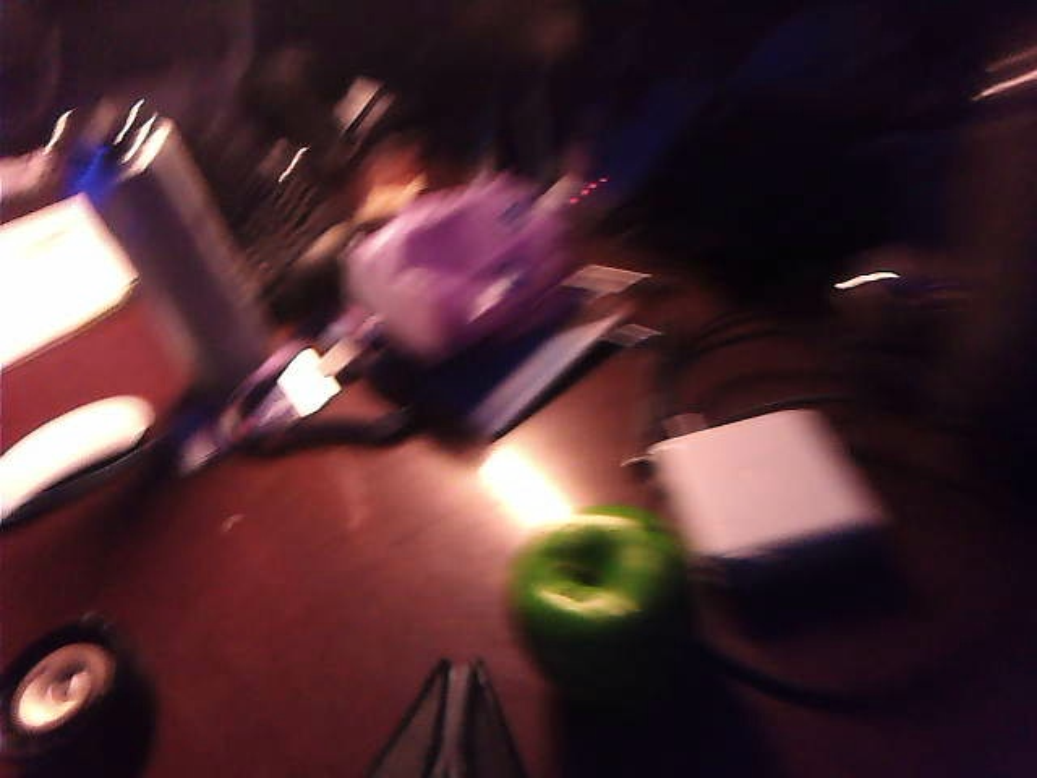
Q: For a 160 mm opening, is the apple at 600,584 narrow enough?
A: yep
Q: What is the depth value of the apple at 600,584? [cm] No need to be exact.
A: 29
